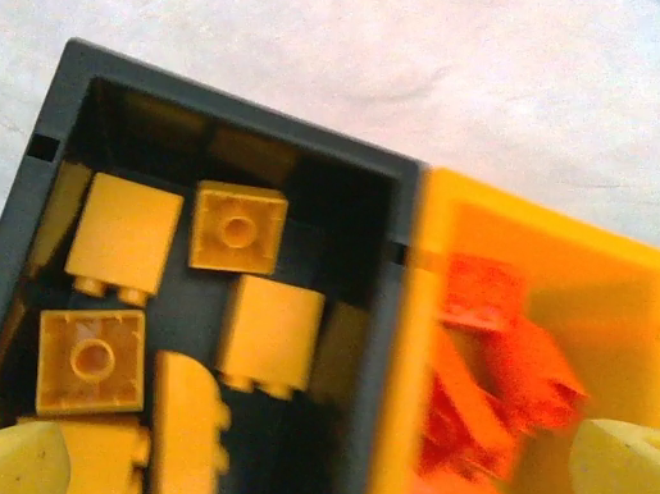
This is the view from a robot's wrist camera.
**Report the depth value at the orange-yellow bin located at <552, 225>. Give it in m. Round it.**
I'd say 0.19 m.

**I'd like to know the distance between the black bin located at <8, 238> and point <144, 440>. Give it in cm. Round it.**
I'd say 9 cm.

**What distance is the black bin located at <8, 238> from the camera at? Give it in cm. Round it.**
Roughly 13 cm.

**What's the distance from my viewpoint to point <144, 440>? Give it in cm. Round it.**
It's roughly 17 cm from the lens.

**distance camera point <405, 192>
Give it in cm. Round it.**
About 17 cm from the camera.

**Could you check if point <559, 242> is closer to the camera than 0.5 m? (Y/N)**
Y

